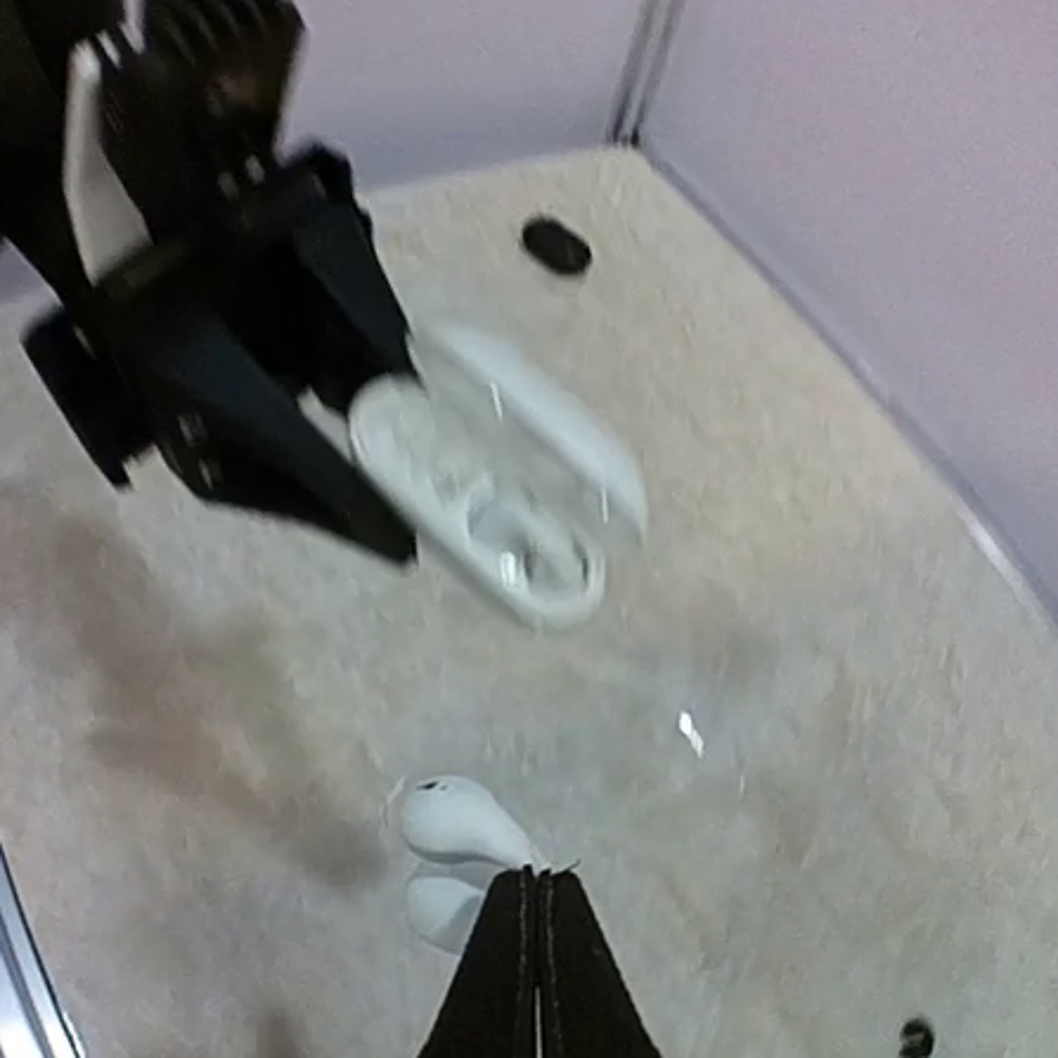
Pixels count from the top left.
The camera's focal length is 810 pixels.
(1) Width of the white charging case please. I need it in cm. Round it.
Solution: 4 cm.
(2) Quick question, how long is the white charging case? I need it in cm. Round it.
Solution: 6 cm.
(3) Estimate depth: the white charging case. I need it in cm. Round it.
Solution: 17 cm.
